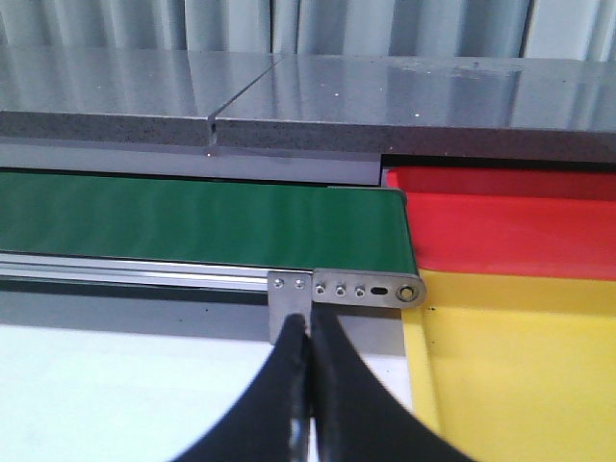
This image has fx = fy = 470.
What is the Euclidean distance from the gripper fingertips to the yellow tray near column 512, row 353 (metres)? Format: JSON
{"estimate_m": 0.30}

